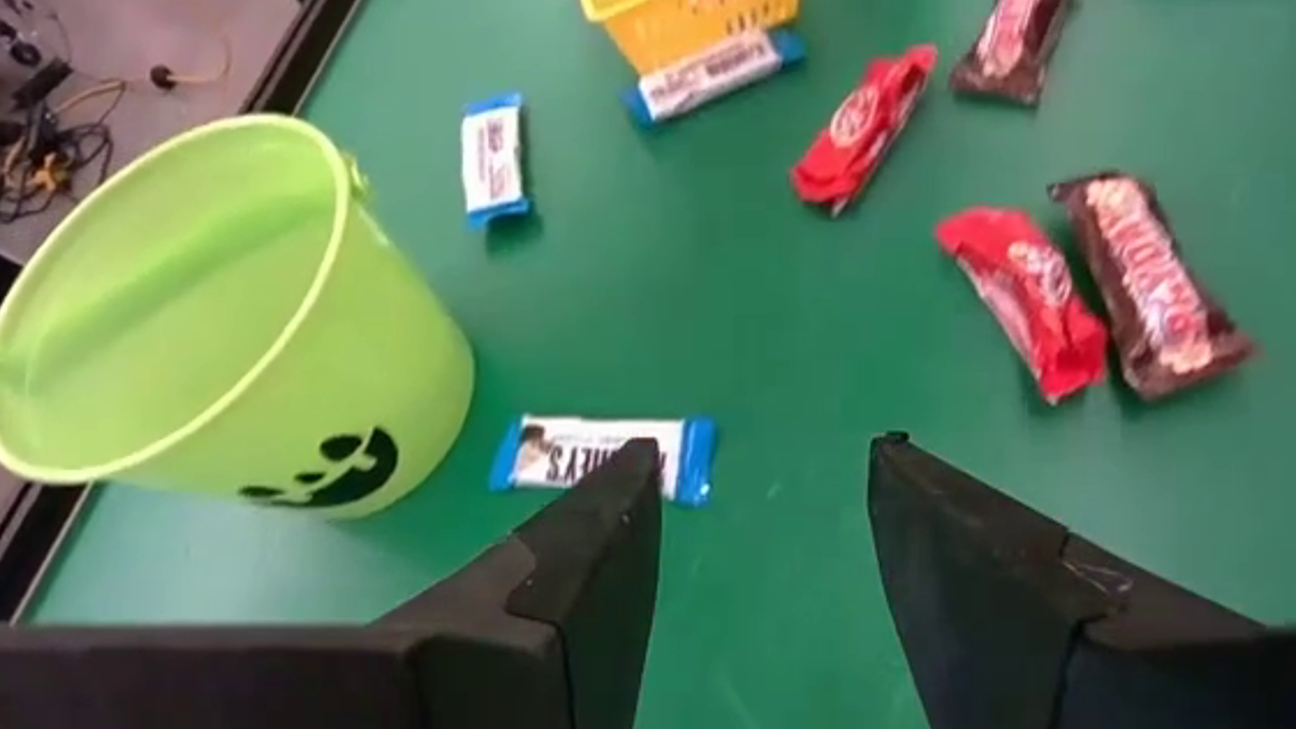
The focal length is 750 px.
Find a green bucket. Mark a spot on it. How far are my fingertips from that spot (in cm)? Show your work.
Where the fingertips would meet: pixel (768, 470), depth ≈ 11.0 cm
Green bucket: pixel (204, 332), depth ≈ 33.2 cm
Ahead = object depth - fingertip depth = 33.2 - 11.0 = 22.2 cm
Right of the fingertips ≈ -23.1 cm
Down from the fingertips ≈ -2.2 cm
Straight-line distance = √(ahead² + right² + down²) = √(22.2² + (-23.1)² + (-2.2)²) = 32.1 cm
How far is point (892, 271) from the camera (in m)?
0.313
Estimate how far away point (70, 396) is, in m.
0.278
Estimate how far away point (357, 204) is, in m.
0.255
